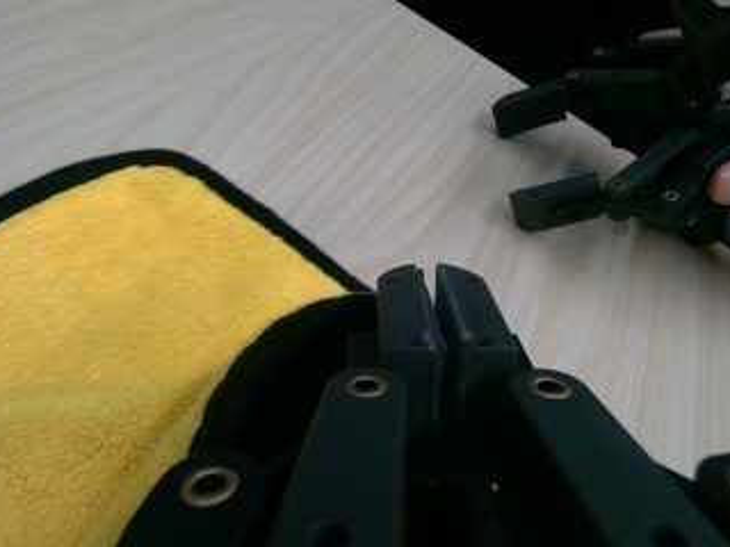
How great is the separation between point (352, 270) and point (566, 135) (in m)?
0.212

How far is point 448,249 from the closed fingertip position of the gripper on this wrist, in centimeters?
11.5

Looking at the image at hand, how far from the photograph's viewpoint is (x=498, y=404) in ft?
0.249

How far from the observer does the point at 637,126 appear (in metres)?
0.264

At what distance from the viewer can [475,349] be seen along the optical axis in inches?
3.07

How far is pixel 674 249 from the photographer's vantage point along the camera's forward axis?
28.8cm

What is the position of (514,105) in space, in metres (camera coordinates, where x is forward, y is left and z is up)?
(0.280, -0.086, 0.096)

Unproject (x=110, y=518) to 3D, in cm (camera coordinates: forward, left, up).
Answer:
(12.3, 6.2, -6.0)

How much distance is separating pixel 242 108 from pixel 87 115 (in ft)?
0.211

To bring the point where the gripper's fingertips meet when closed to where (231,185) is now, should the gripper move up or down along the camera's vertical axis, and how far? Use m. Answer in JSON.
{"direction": "up", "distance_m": 0.042}

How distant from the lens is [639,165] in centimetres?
21.4

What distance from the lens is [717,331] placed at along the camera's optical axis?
25.3 centimetres

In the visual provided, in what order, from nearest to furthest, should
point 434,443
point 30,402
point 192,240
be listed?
point 434,443
point 30,402
point 192,240

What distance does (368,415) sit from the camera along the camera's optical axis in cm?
6.5

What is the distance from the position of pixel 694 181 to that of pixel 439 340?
178 millimetres

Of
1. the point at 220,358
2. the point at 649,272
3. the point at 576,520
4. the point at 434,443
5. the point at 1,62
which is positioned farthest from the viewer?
the point at 649,272

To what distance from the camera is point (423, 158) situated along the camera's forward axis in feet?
0.847

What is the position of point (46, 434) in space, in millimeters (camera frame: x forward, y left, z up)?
(129, 82, -41)

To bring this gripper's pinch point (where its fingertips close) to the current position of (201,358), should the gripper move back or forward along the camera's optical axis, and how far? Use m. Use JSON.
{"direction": "forward", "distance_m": 0.042}

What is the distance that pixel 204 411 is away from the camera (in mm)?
137

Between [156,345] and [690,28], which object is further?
[690,28]

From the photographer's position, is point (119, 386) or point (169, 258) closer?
point (119, 386)

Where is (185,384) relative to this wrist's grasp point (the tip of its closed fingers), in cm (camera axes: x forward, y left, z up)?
(3.5, 6.7, -2.5)

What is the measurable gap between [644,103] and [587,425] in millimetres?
245

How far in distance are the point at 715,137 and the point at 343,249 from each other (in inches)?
6.63

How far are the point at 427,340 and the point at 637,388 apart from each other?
0.173 m

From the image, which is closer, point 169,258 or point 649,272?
point 169,258
